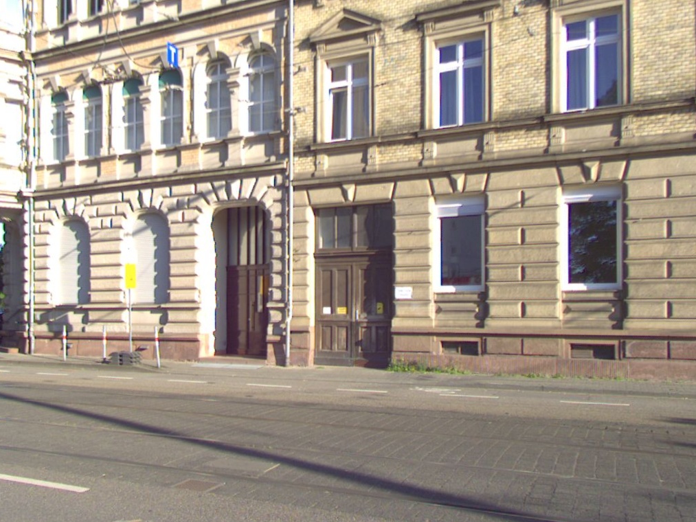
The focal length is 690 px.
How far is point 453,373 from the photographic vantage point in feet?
51.4

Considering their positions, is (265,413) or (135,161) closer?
(265,413)

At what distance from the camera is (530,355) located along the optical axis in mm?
15327

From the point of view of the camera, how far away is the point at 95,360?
61.5 ft

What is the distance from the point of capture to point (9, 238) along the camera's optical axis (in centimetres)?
2177

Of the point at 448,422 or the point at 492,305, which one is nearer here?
the point at 448,422

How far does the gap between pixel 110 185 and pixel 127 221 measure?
115 centimetres

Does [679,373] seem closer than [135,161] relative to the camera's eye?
Yes

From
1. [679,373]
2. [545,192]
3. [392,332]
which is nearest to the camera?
[679,373]

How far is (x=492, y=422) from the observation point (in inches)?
381

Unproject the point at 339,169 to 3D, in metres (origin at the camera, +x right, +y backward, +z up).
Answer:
(-0.25, -17.01, 2.15)

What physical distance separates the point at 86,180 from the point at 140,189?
215 cm

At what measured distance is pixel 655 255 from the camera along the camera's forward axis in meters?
14.7

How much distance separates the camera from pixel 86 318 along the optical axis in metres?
19.5

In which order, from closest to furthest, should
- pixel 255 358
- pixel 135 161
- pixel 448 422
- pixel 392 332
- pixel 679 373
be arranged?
pixel 448 422 < pixel 679 373 < pixel 392 332 < pixel 255 358 < pixel 135 161

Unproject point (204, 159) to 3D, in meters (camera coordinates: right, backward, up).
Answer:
(-3.94, -18.53, 2.73)

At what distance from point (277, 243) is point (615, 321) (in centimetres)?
769

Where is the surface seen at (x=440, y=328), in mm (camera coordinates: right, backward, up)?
(2016, -16009, -1492)

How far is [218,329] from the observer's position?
18.9 metres

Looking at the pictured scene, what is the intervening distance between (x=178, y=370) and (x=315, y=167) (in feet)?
19.8

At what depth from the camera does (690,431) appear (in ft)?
30.1

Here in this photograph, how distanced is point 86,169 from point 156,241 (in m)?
3.35

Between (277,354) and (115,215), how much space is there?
6.44 m
